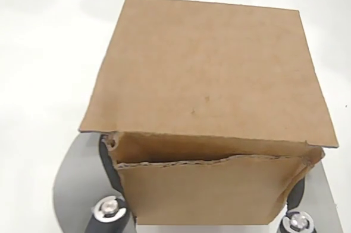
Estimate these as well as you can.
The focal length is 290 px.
the carton at (204, 85) observed depth:
3.9 in
the carton at (204, 85) measured width:
3.2 in
